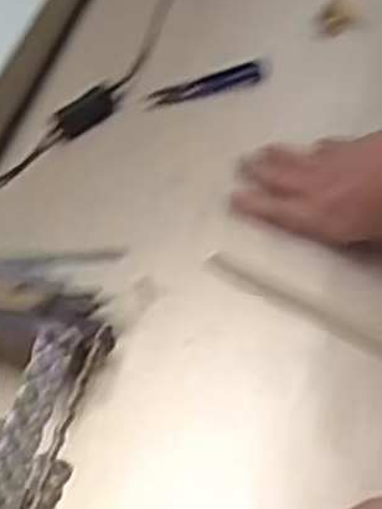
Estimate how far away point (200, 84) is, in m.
0.774
